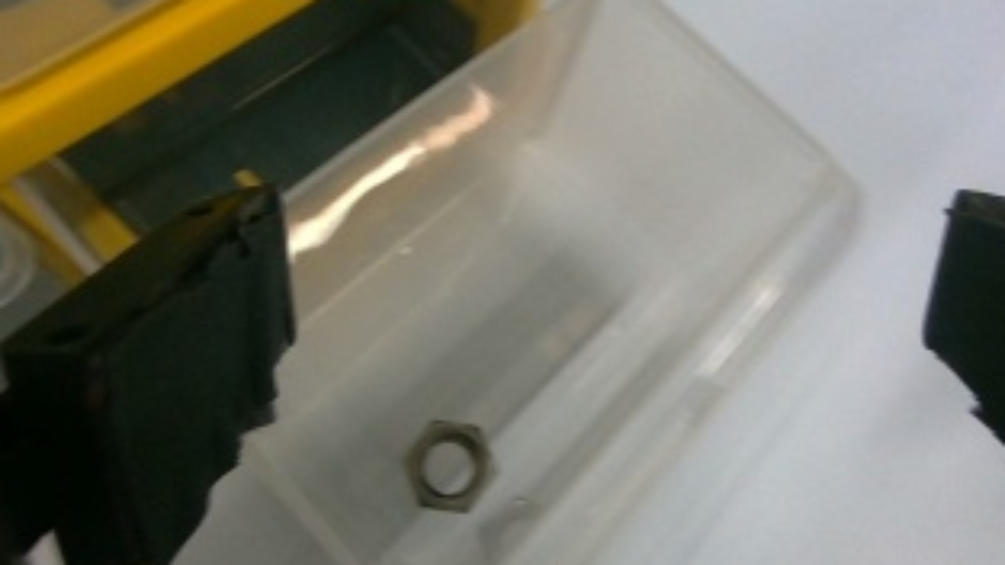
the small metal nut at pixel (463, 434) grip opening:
2 centimetres
